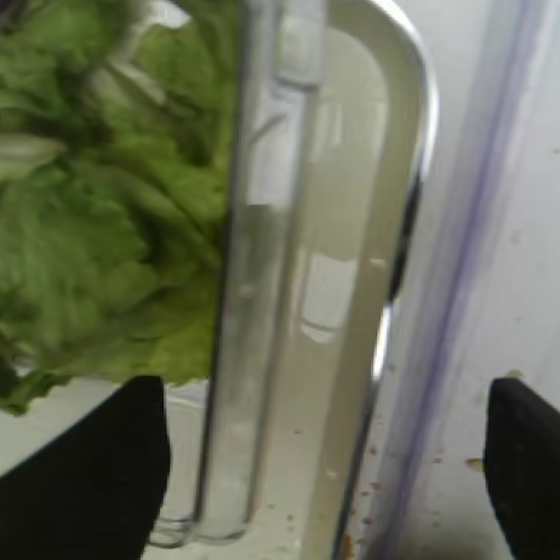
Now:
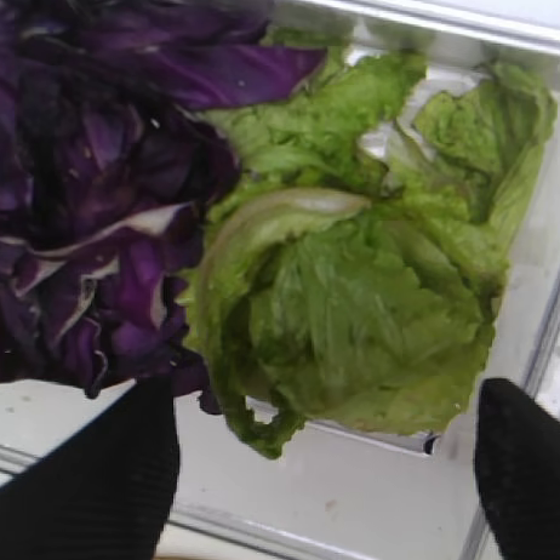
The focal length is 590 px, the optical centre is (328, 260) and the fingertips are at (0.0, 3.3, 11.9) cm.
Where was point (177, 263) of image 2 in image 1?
out of view
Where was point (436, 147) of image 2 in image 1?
[163, 84]
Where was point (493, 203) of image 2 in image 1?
[216, 142]
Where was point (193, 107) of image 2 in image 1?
out of view
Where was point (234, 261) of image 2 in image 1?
out of view
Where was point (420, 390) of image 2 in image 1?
[175, 339]
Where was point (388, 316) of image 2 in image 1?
[91, 265]
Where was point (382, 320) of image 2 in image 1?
[86, 270]
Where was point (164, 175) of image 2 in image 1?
out of view
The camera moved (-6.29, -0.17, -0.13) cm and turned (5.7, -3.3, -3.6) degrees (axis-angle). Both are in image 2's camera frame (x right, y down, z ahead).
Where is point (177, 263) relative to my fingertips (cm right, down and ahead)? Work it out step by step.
Match in image 1: out of view, so can't triangulate
Depth: about 17.2 cm
Right of the camera = (x - centre x) * depth / focal length = (177 - 328) * 17.2 / 590 = -4.4 cm
Down from the camera = (y - centre y) * depth / focal length = (263 - 260) * 17.2 / 590 = 0.1 cm
From the fingertips = (right, down, depth) - fingertips = (-4.4, 0.1, 17.2) - (0.0, 3.3, 11.9) = (-4.4, -3.2, 5.3) cm
Between the fingers? no
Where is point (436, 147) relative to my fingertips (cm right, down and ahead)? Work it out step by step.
Match in image 1: (163, 84)
Lens distortion: small
Corrected for the turn = (163, 84) rotated by (-5.7, 3.3, 3.6) degrees = (212, 140)
Disparity in x = 212 - 436 = -224 px
Pixels from centre = 212 - 328 = -116 px
Depth = (focal length * move right - pixels from centre * move ahead) / disparity = (590 * (-6.29) - (-116) * (-0.13)) / (-224) = (-3711.1 - 15.08) / (-224) = -3726.18 / (-224) = 16.6 cm
Right of the camera = (x - centre x) * depth / focal length = (436 - 328) * 16.6 / 590 = 3.0 cm
Down from the camera = (y - centre y) * depth / focal length = (147 - 260) * 16.6 / 590 = -3.2 cm
From the fingertips = (right, down, depth) - fingertips = (3.0, -3.2, 16.6) - (0.0, 3.3, 11.9) = (3.0, -6.5, 4.7) cm
Between the fingers? no
